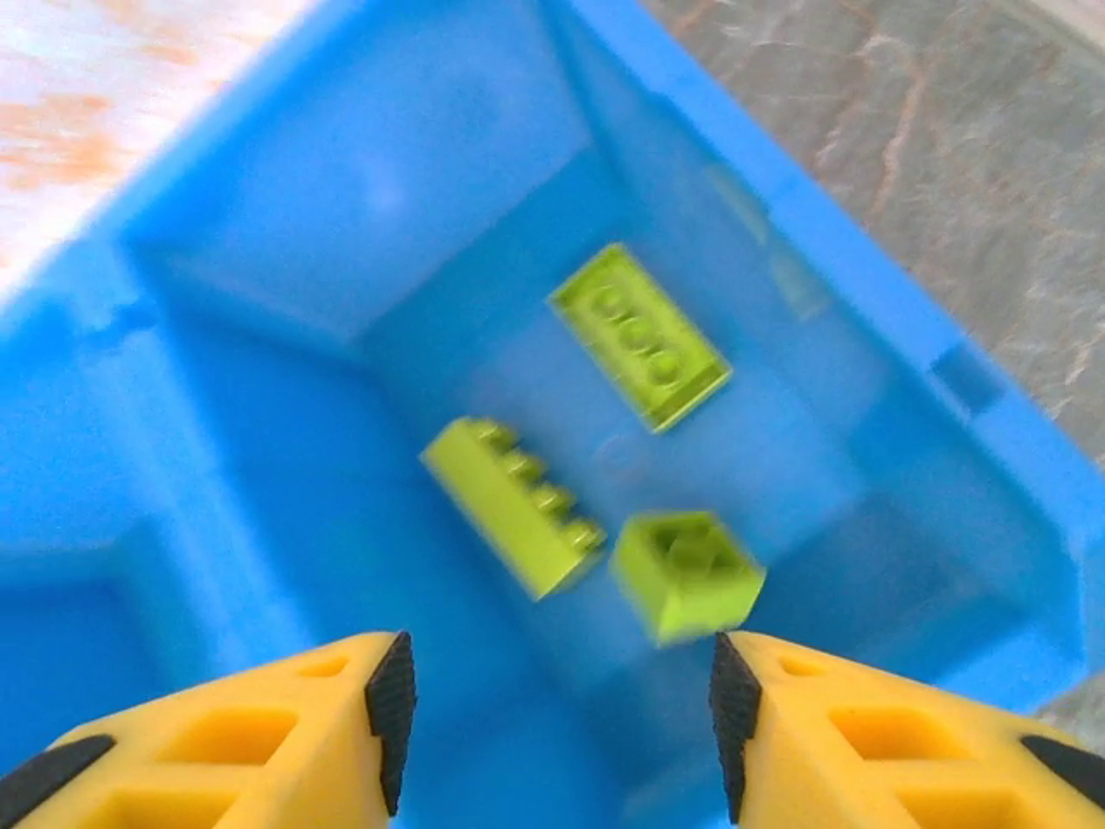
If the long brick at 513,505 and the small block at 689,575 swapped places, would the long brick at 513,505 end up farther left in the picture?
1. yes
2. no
2
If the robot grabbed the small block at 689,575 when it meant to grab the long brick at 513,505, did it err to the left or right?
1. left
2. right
2
